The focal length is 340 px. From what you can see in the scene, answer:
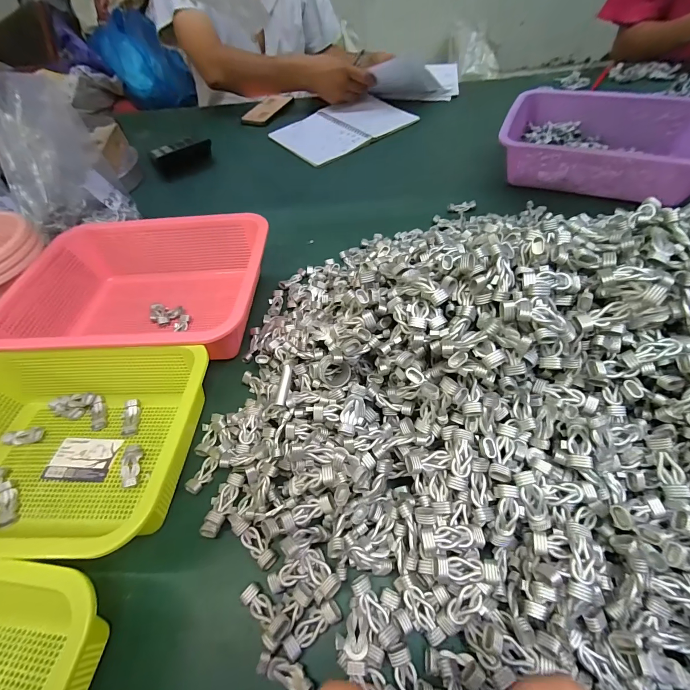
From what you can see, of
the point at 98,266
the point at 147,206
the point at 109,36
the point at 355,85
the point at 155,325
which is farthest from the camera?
the point at 109,36

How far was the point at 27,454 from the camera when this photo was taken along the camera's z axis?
1.180 ft

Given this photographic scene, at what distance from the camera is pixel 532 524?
251 mm

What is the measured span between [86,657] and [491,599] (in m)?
0.290

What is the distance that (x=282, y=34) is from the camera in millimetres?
923

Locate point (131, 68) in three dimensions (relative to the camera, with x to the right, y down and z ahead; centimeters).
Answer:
(-74.7, -96.8, 120.7)

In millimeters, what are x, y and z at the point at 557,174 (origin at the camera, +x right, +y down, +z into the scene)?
(328, -264, 533)

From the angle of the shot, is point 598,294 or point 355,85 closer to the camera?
point 598,294

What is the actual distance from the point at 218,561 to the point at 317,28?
4.316 feet

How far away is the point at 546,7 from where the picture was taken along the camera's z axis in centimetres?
142.1

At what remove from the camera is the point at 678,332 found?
269 mm

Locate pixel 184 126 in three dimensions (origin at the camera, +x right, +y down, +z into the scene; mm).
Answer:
(-382, -520, 819)

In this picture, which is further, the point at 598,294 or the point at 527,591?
the point at 598,294

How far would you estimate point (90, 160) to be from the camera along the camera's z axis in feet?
1.837

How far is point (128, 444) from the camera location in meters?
0.356

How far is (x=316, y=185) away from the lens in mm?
727

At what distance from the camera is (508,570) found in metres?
0.256

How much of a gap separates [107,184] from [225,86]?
0.435 metres

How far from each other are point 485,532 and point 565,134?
2.124 feet

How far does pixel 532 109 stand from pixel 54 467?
877 millimetres

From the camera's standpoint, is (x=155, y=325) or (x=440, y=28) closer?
(x=155, y=325)

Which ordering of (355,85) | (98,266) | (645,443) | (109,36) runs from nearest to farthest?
1. (645,443)
2. (98,266)
3. (355,85)
4. (109,36)

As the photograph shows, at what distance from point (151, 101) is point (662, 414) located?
164.8cm
